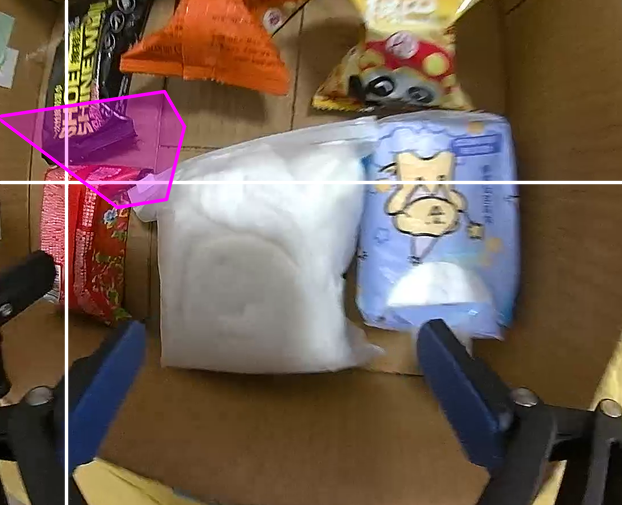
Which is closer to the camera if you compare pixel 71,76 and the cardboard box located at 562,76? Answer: Measured from the camera, the closer of pixel 71,76 and the cardboard box located at 562,76 is the cardboard box located at 562,76.
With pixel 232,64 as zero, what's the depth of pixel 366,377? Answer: Seen from the camera, pixel 366,377 lies further off than pixel 232,64 by about 0.051 m.
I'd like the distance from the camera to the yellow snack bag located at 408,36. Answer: The camera is separated from the yellow snack bag located at 408,36 by 0.116 m.
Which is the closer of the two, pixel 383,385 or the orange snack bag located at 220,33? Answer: Measured from the camera, the closer of pixel 383,385 and the orange snack bag located at 220,33 is the orange snack bag located at 220,33.
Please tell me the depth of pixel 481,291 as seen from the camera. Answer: Pixel 481,291 appears at a camera distance of 0.157 m.
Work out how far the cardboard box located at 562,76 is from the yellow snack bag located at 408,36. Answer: Measured point to point, the cardboard box located at 562,76 and the yellow snack bag located at 408,36 are 0.080 m apart.
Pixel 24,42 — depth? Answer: The distance between the lens and pixel 24,42 is 0.132 m.
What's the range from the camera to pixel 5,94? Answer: The distance from the camera to pixel 5,94 is 0.133 m.
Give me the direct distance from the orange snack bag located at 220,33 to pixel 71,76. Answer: A straight line from the orange snack bag located at 220,33 to pixel 71,76 would be 0.112 m long.
